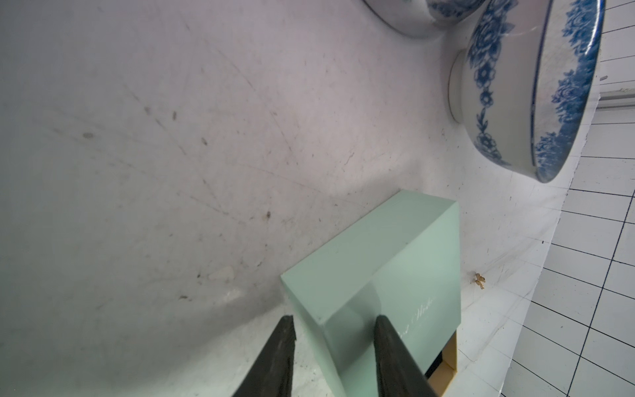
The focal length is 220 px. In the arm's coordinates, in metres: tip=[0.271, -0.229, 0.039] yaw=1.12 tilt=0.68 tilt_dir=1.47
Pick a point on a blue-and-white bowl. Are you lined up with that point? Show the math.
Blue-and-white bowl: pixel (526, 89)
Spot straight below the gripper: (323, 323)
Gap right in the picture ≈ 0.085 m
Gap up in the picture ≈ 0.091 m
Picture right, in the arm's axes = (cos(yaw), sin(yaw)) = (cos(1.12), sin(1.12)) = (0.436, 0.900)
Picture up, in the arm's axes = (-sin(yaw), cos(yaw)) = (-0.900, 0.436)
Move = gap right × picture right + gap up × picture up = 0.085 × (0.436, 0.900) + 0.091 × (-0.900, 0.436) = (-0.045, 0.116) m
New position = tip + move = (0.271, -0.229) + (-0.045, 0.116) = (0.226, -0.113) m
Length of the move = √((-0.045)² + 0.116²) = 0.124 m
Lined up (within 0.02 m)? 0.124 ≥ 0.02, so no
